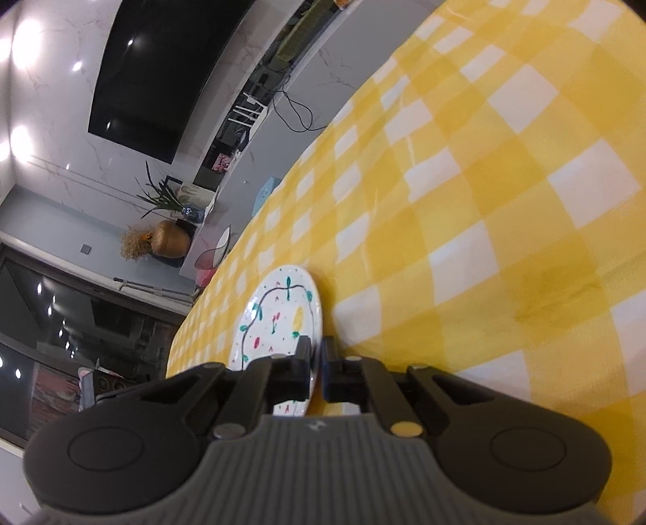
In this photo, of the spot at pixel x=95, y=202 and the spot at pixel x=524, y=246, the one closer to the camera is the spot at pixel x=524, y=246.
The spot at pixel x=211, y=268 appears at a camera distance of 71.9 in.
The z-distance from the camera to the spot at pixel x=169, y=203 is 81.0 in.
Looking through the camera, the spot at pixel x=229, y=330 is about 13.0 in away.
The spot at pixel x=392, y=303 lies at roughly 5.2 in from the camera.
